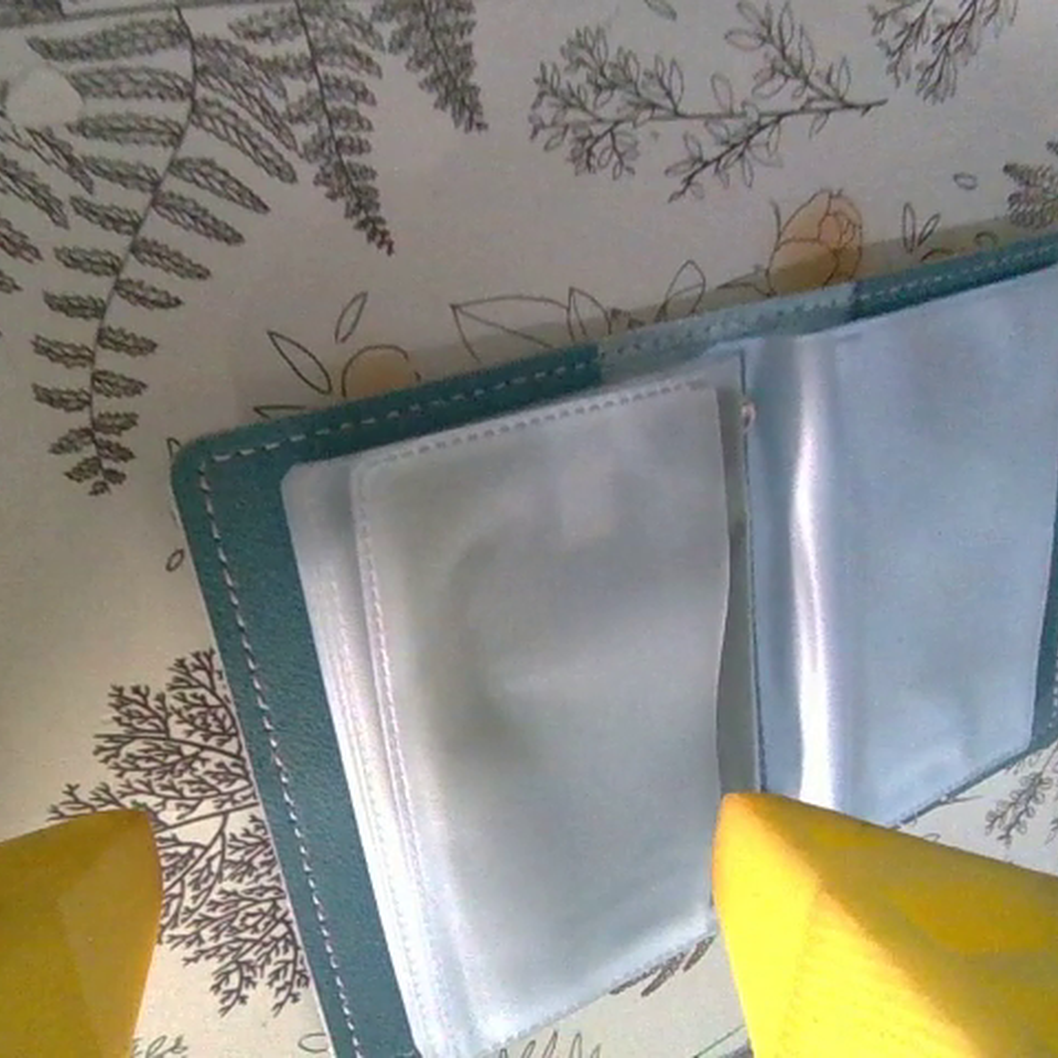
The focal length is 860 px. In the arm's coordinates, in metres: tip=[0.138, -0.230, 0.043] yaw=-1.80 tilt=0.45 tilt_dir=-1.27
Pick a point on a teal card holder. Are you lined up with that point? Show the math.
Teal card holder: at (805, 364)
Where the gripper would land: (368, 754)
Gap right in the picture ≈ 0.068 m
Gap up in the picture ≈ 0.049 m
Picture right, in the arm's axes = (cos(yaw), sin(yaw)) = (cos(-1.80), sin(-1.80)) = (-0.227, -0.974)
Picture up, in the arm's axes = (-sin(yaw), cos(yaw)) = (0.974, -0.227)
Move = gap right * picture right + gap up * picture up = 0.068 * (-0.227, -0.974) + 0.049 * (0.974, -0.227) = (0.032, -0.077) m
New position = tip + move = (0.138, -0.230) + (0.032, -0.077) = (0.170, -0.307) m
Distance to move = sqrt(0.032^2 + (-0.077)^2) = 0.083 m
Lined up (within 0.02 m)? 0.083 >= 0.02, so no
